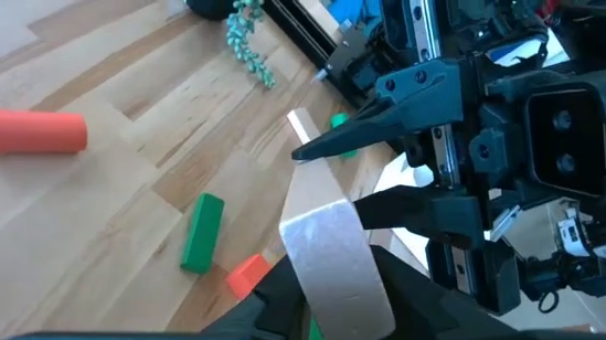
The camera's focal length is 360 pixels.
[INFO] lateral correction for the green bar block located at column 202, row 236: left
